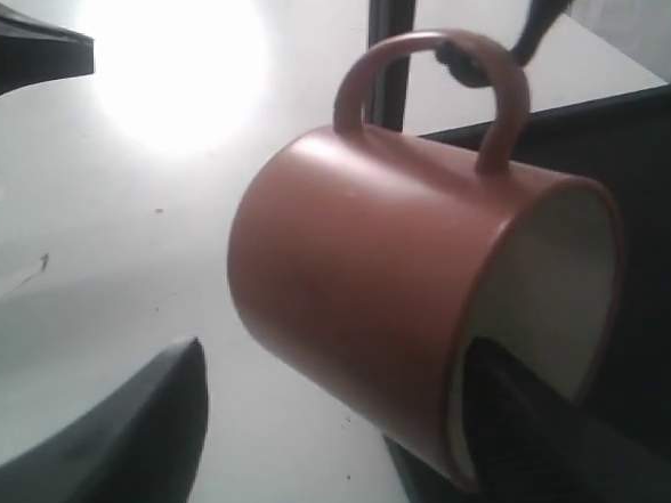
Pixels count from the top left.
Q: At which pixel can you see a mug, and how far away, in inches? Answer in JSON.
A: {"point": [378, 276], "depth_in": 5.1}
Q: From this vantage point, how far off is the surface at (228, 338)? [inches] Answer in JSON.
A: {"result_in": 15.9}
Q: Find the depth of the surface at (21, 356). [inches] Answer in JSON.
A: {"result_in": 14.7}
